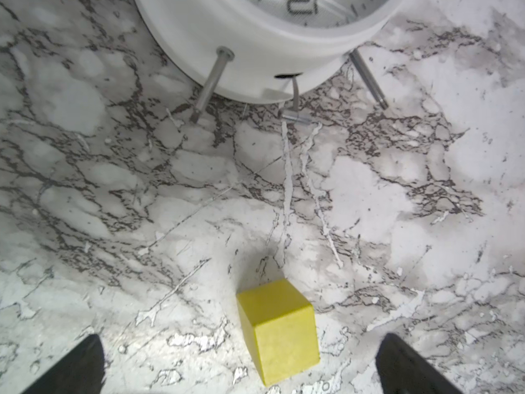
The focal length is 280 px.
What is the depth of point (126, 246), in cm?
13.3
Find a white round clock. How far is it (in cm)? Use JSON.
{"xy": [281, 1], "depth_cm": 9.6}
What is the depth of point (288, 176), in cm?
15.2
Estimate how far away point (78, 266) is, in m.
0.128
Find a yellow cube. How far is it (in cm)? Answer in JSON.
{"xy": [275, 312], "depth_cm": 12.8}
